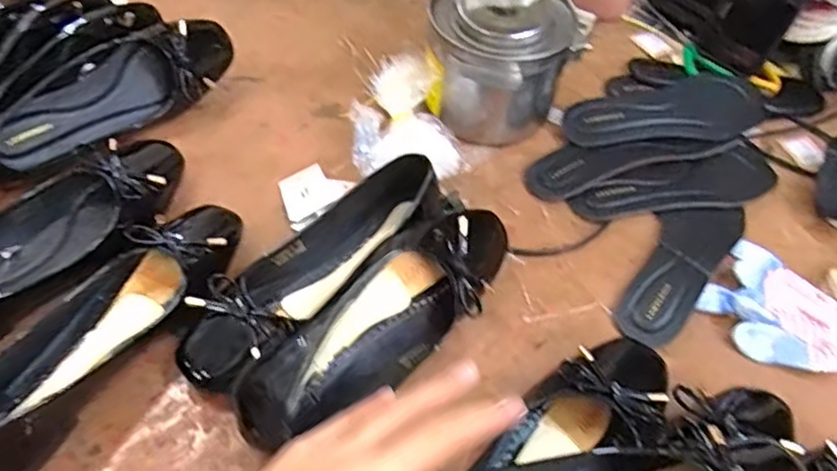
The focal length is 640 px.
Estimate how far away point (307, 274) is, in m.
0.46
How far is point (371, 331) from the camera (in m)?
0.43
